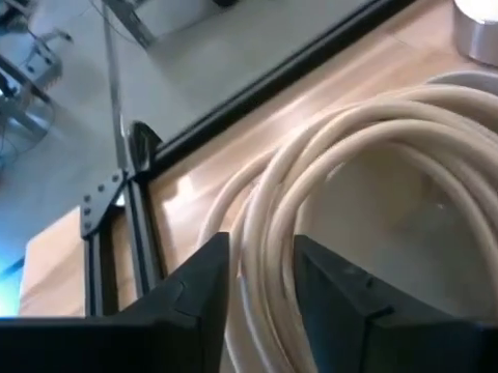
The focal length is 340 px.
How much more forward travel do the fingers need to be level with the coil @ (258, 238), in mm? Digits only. 6
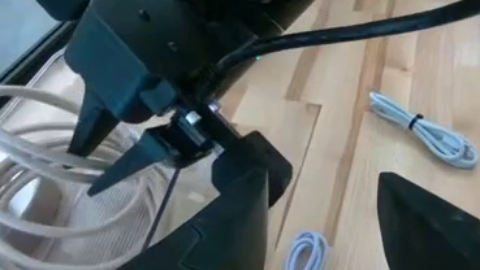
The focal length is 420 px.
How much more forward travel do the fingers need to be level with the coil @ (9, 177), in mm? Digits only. 216
